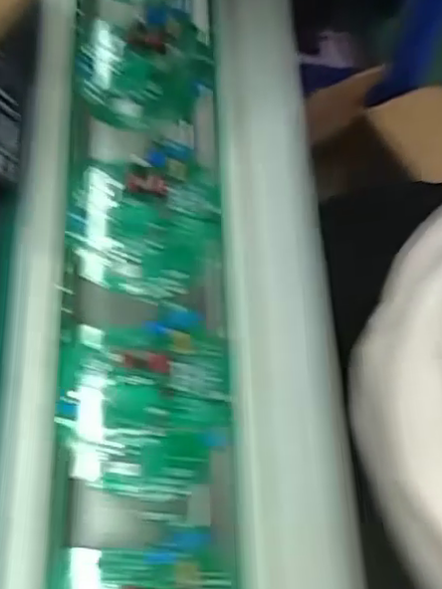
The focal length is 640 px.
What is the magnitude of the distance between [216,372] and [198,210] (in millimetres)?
95

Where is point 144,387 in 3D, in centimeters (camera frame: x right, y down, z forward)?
(-4.0, 4.7, 33.5)

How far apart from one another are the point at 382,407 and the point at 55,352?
0.206m

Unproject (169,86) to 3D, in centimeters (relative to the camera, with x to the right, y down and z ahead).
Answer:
(-3.2, -13.2, 39.1)

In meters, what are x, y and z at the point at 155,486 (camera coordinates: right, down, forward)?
(-0.033, 0.092, 0.321)

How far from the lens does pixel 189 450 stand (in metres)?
0.330

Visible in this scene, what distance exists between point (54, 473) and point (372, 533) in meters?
0.213

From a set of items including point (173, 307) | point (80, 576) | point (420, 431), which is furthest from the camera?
point (420, 431)

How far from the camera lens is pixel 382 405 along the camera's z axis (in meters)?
0.416

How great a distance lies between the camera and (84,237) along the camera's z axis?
35.3 centimetres

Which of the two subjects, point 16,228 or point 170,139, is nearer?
point 16,228

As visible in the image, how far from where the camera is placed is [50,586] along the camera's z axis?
30.1cm

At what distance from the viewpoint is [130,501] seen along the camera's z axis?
0.317 m

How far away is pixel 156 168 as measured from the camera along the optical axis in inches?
14.43

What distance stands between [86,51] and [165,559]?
11.64 inches

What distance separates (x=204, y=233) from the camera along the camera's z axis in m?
0.367

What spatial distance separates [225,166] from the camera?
0.386m

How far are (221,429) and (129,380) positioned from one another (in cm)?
5.2

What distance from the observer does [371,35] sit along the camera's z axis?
1.116 metres

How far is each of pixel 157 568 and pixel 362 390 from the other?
0.185 meters

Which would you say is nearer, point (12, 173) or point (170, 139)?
point (12, 173)

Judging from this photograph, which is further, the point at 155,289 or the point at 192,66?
the point at 192,66

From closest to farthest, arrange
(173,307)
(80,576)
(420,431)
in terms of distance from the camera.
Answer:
(80,576) < (173,307) < (420,431)
